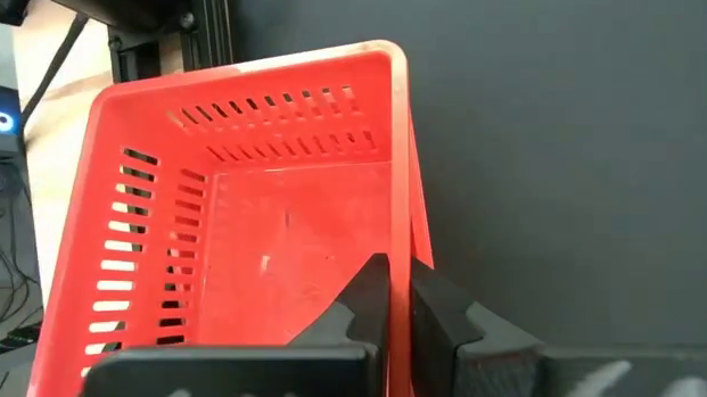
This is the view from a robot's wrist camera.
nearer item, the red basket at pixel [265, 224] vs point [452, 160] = red basket at pixel [265, 224]
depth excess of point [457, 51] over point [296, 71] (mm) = 100
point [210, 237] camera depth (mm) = 193
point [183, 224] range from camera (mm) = 183
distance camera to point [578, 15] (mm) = 202
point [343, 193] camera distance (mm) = 181
